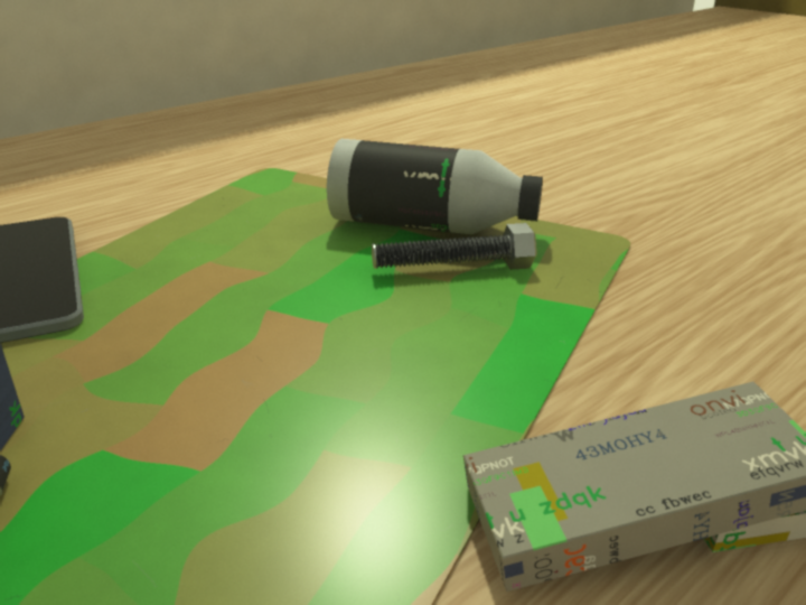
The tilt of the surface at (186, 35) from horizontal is 90°.
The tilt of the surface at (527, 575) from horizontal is 90°.
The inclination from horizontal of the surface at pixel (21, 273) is 0°.
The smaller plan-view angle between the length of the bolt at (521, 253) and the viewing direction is 80°.
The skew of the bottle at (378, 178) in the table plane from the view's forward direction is 76°.
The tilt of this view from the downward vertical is 60°.
